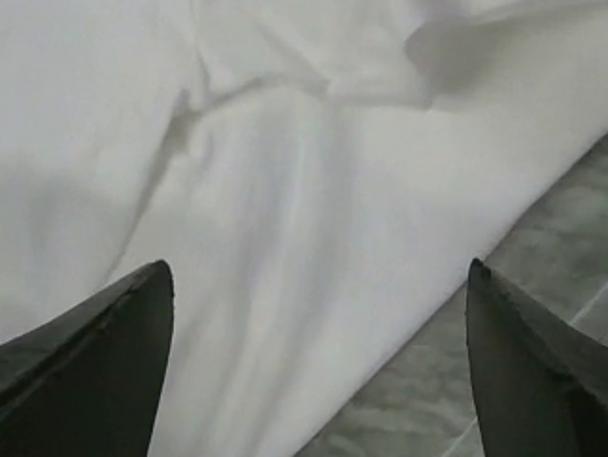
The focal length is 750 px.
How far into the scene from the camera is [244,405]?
1.007 feet

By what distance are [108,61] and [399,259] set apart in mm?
131

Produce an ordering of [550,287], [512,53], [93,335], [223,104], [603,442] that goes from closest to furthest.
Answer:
[603,442], [93,335], [512,53], [550,287], [223,104]

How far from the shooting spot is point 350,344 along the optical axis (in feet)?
0.912

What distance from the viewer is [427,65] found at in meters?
0.234

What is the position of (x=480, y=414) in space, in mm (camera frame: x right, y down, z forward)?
(31, 32, 130)

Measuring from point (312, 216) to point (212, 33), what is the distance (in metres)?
0.073

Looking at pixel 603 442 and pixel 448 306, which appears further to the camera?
pixel 448 306

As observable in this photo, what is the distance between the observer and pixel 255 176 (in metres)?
0.272

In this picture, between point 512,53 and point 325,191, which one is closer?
point 512,53

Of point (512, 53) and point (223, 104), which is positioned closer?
point (512, 53)

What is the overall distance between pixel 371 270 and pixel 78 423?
6.87 inches

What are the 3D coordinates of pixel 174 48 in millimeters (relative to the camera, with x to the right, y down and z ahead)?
(-46, -65, 267)

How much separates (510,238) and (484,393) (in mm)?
129

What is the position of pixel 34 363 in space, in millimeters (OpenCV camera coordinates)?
(-34, 17, 95)

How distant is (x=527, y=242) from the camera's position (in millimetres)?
245

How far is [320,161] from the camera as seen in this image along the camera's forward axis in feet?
0.858

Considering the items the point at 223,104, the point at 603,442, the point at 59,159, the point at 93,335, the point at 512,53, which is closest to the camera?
the point at 603,442

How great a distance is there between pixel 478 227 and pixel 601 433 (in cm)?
18.1

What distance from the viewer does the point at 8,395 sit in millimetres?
85

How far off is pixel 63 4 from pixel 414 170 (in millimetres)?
147

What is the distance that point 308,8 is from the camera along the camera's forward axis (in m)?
0.236

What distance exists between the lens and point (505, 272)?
0.251 metres
